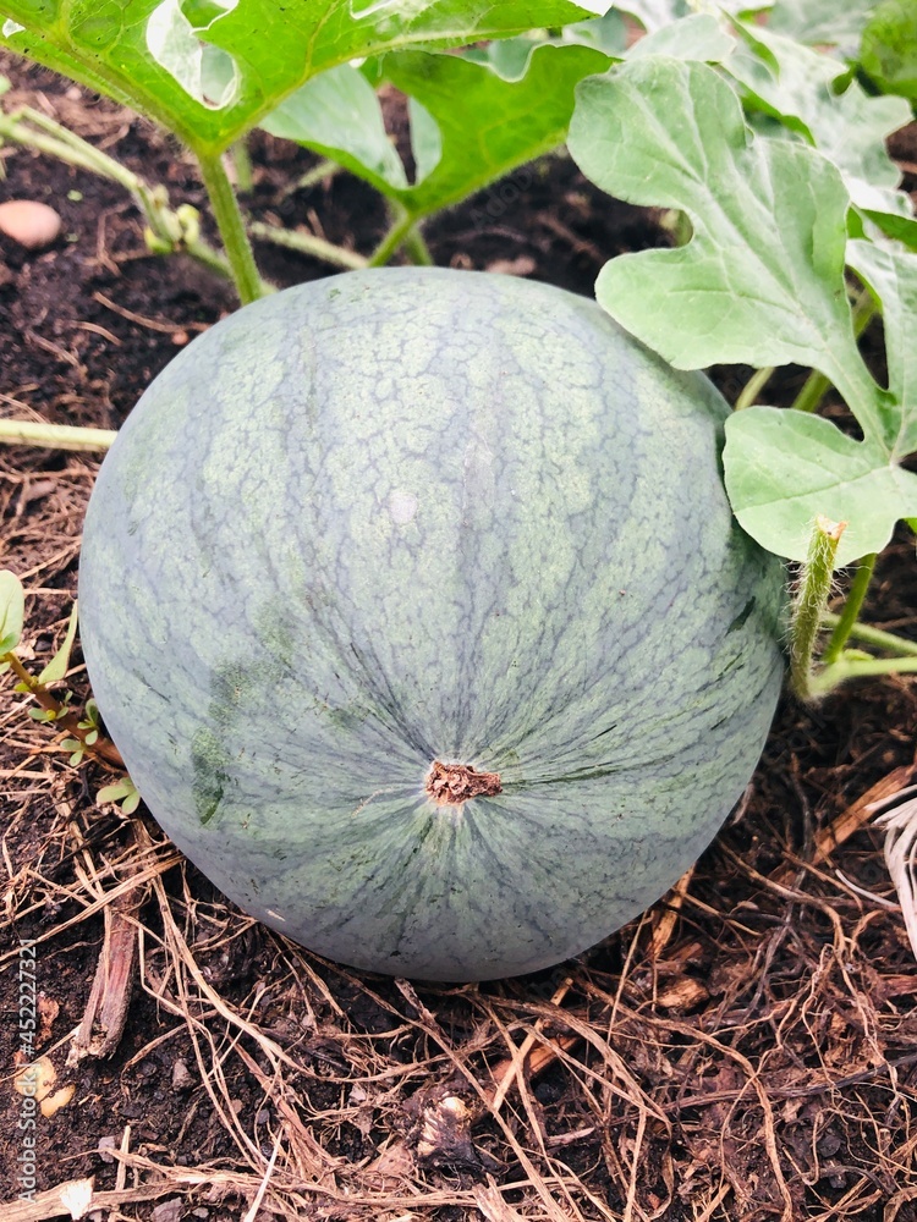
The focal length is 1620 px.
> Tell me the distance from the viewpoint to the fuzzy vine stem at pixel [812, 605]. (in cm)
44.6 centimeters.
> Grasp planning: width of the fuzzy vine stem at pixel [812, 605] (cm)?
0.9 centimeters.
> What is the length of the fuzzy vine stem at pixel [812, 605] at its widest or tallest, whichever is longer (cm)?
5.0 centimeters.
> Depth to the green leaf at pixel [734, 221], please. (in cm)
47.5 centimeters.
